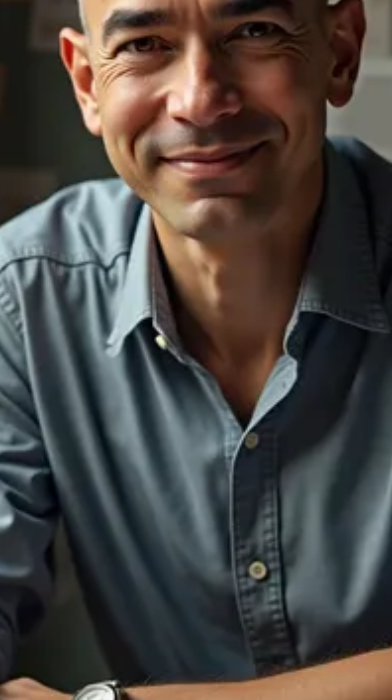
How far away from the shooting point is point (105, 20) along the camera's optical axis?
1.69 metres

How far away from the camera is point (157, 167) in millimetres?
1689

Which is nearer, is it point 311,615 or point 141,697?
point 141,697

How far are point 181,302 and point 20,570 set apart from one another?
0.28m

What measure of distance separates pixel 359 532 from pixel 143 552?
20 centimetres

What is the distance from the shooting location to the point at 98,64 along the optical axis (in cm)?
173

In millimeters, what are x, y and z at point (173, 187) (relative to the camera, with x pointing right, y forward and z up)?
(-19, 1681, 134)

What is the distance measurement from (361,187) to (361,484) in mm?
282

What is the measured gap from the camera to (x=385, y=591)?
172cm

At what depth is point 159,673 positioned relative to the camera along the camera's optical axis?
71.5 inches

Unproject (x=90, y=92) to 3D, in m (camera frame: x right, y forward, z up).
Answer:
(-0.09, 1.80, 0.23)

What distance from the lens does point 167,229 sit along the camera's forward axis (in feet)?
5.80

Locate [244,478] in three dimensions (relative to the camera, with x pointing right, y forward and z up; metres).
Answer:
(0.04, 1.73, -0.11)

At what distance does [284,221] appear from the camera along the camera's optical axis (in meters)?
1.76

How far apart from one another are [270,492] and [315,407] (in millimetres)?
82

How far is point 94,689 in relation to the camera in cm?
145

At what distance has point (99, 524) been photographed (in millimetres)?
1799

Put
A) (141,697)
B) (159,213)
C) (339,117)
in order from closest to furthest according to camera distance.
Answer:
(141,697), (159,213), (339,117)

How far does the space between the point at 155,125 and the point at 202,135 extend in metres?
0.05

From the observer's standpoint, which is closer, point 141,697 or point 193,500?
point 141,697

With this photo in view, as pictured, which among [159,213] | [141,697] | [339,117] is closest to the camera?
[141,697]

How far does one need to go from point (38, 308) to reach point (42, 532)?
20 cm
